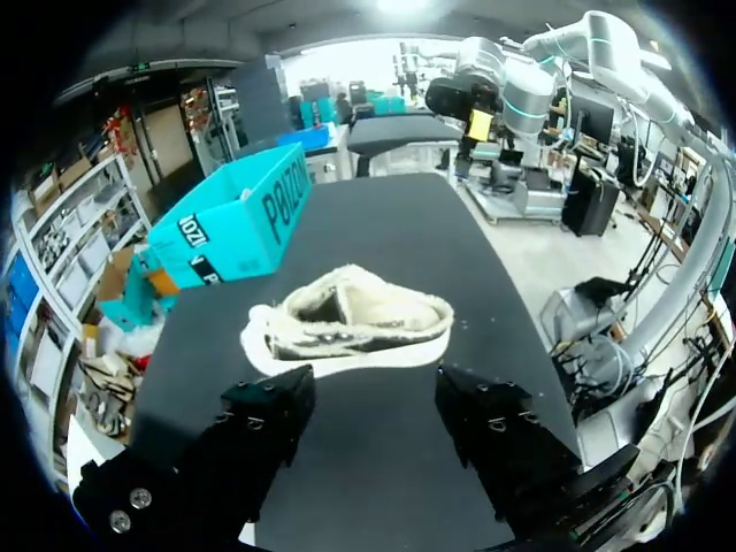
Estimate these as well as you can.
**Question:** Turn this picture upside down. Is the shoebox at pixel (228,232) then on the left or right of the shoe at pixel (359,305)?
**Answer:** right

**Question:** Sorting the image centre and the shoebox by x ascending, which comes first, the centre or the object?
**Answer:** the object

